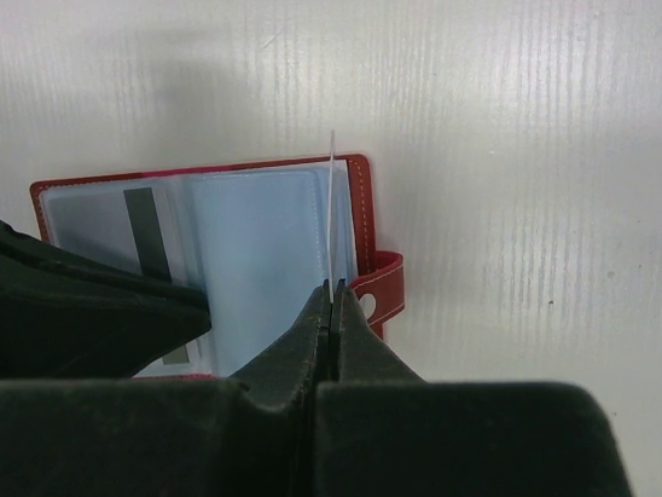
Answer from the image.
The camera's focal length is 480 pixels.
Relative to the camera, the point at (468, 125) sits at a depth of 18.4 cm.
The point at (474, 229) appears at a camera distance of 19.3 cm.
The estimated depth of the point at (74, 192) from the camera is 21.8 cm.
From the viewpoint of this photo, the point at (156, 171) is 21.4 cm away.
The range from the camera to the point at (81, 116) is 21.5 cm.
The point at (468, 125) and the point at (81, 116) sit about 16.9 cm from each other.
